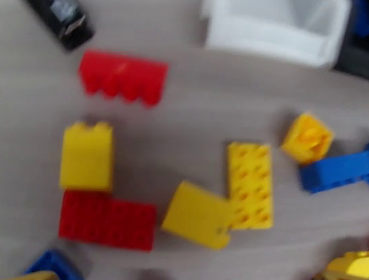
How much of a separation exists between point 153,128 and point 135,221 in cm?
7.4

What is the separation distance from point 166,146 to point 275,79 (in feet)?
0.394

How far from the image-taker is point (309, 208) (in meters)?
0.215

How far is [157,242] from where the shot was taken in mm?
190

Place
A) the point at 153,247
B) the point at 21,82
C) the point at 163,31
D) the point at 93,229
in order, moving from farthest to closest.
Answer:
the point at 163,31 → the point at 21,82 → the point at 153,247 → the point at 93,229

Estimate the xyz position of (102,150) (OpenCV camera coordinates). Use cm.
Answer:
(-5.1, 0.6, 17.3)

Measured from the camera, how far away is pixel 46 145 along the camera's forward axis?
198mm

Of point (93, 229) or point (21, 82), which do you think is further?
point (21, 82)

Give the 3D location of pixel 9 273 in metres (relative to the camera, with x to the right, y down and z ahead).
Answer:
(-0.132, 0.098, 0.163)

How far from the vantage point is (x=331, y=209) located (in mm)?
218

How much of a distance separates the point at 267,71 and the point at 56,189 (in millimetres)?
207

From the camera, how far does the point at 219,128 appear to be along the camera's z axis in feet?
0.734

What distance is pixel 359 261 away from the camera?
0.175m

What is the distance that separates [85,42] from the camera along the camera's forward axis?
23.0cm

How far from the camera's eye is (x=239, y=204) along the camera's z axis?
198 millimetres

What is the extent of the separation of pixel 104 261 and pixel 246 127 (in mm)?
151

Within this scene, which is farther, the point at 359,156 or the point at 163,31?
the point at 163,31
